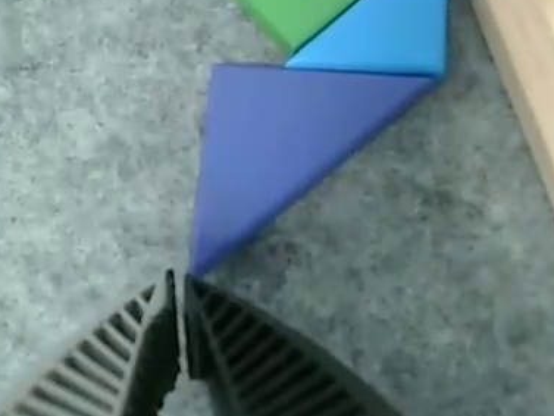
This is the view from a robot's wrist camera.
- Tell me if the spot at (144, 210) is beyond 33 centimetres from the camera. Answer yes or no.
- No.
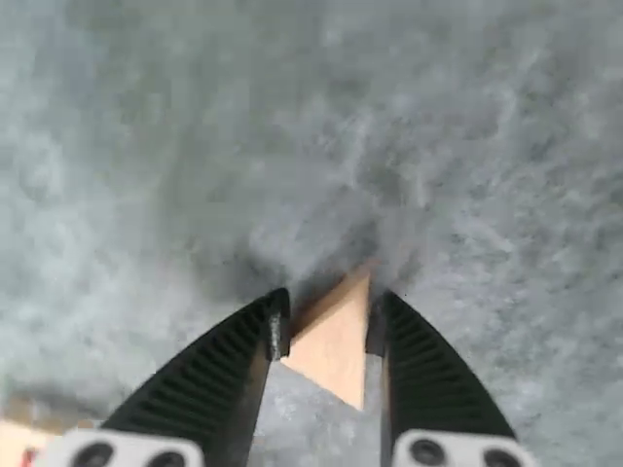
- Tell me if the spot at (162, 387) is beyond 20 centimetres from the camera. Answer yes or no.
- No.
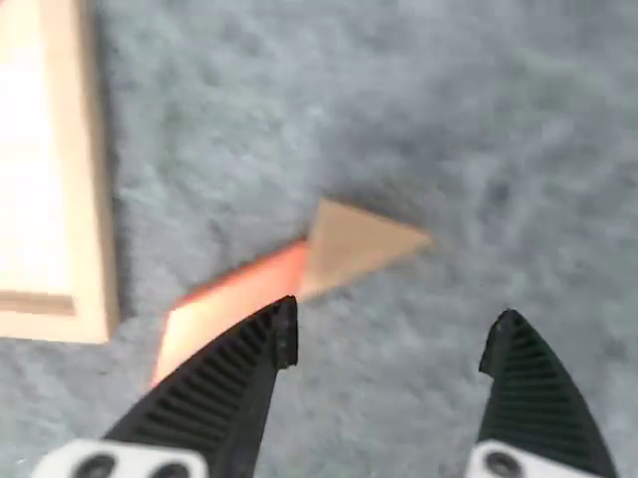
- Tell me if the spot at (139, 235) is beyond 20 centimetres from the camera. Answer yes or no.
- No.
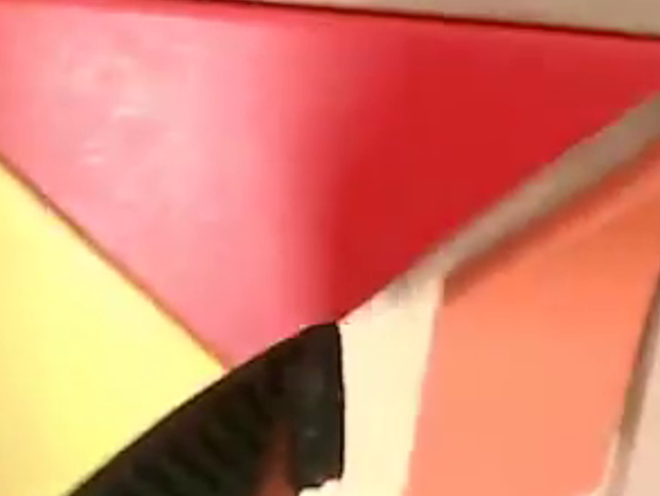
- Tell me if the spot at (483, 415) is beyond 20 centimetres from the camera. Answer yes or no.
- No.
